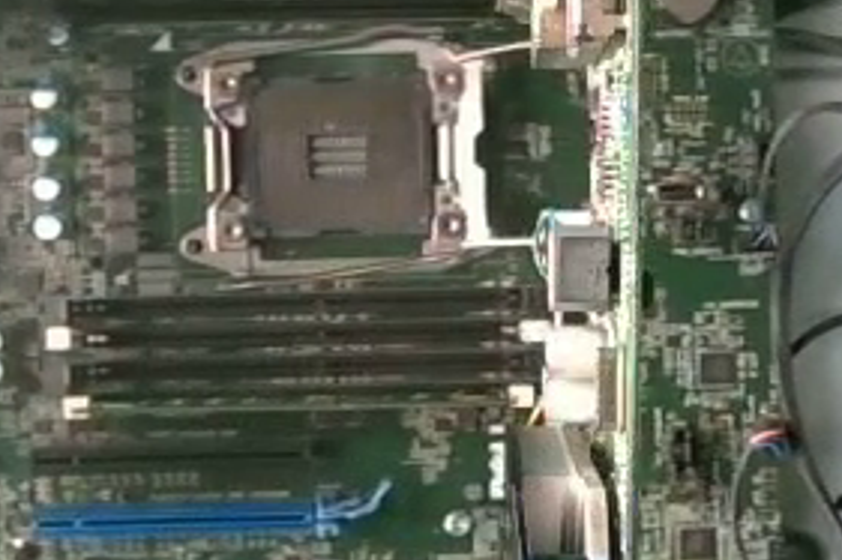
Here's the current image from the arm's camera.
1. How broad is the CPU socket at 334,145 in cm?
8.5
